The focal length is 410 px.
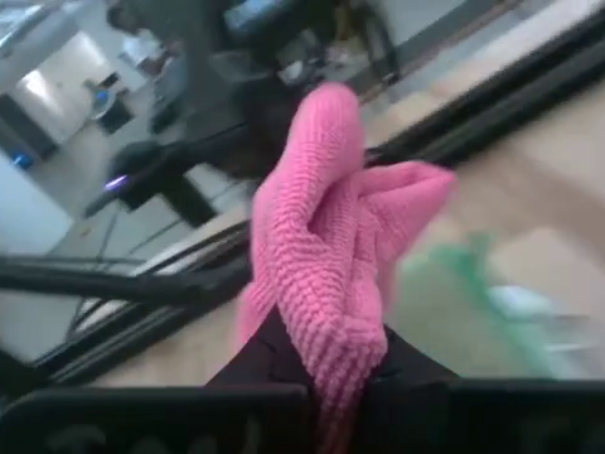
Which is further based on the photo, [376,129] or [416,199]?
[376,129]

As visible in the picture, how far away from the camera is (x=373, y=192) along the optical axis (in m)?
0.119

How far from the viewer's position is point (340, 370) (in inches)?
2.63

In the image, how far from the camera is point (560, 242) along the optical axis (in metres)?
0.269

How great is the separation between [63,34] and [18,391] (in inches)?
169.06

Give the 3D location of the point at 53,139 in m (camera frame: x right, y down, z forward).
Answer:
(-2.541, -0.896, 3.968)

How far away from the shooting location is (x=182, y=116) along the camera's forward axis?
32.8 centimetres

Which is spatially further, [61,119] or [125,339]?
[61,119]

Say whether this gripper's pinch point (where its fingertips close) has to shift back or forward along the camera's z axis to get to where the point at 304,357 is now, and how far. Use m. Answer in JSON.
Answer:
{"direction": "back", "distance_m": 0.042}

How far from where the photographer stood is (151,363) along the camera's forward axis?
388 millimetres

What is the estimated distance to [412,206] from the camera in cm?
12.1

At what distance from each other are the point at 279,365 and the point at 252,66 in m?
0.297

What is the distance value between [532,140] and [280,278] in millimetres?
341

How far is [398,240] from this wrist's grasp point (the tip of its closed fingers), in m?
0.030

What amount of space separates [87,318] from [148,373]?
18.4cm

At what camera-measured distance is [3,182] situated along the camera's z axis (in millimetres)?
3356

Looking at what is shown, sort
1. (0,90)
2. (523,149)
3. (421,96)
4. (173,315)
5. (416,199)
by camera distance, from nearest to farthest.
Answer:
(416,199) → (523,149) → (173,315) → (421,96) → (0,90)

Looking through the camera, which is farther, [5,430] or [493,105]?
[493,105]

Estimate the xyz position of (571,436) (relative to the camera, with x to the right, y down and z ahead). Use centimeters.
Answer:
(2.4, 1.9, 3.8)

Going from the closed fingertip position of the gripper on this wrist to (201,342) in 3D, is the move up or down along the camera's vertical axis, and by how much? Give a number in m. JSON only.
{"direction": "down", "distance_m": 0.088}

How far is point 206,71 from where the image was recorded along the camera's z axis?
0.306m

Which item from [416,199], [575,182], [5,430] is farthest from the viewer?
[575,182]

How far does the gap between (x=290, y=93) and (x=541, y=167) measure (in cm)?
19.9

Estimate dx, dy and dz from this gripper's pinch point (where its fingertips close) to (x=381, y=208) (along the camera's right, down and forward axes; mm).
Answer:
(20, -24, 6)

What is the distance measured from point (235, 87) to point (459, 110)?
23.0cm

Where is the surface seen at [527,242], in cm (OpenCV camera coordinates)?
(14.7, 1.0, 28.1)

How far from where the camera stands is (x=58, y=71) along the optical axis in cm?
377.8
